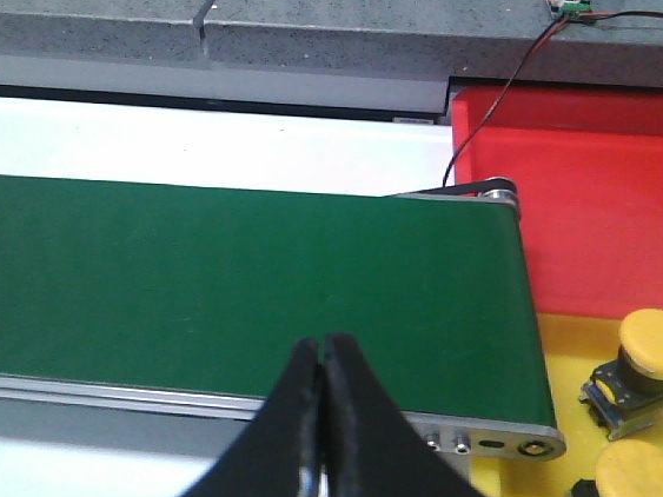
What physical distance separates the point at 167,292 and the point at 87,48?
0.317 meters

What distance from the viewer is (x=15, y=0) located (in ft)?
1.715

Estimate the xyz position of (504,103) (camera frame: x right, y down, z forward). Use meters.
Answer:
(0.155, -0.131, 0.521)

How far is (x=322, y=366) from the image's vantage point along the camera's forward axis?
10.2 centimetres

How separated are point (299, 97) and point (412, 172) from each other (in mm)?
139

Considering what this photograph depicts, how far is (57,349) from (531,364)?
24.1cm

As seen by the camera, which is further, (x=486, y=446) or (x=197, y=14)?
(x=197, y=14)

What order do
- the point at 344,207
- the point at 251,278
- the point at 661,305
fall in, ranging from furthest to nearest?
the point at 661,305, the point at 344,207, the point at 251,278

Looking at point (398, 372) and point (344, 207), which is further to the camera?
point (344, 207)

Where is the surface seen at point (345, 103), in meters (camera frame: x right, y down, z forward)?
(0.014, -0.140, 0.554)

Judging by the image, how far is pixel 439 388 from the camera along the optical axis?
0.285 m

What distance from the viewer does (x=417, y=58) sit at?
49.4 centimetres

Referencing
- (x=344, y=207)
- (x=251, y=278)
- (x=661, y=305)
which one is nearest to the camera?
(x=251, y=278)

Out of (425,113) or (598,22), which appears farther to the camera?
(425,113)

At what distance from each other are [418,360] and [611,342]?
5.79 inches

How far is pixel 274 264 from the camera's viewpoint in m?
0.339

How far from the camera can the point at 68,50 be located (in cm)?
52.8

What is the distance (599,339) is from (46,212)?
0.356 m

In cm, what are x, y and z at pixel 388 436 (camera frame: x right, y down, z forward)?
(0.8, 2.5, 8.0)

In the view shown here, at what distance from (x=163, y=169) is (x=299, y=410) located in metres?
0.460

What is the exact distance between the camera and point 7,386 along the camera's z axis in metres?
0.292

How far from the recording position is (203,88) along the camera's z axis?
1.837 ft

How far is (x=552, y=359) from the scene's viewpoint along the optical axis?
0.374 m
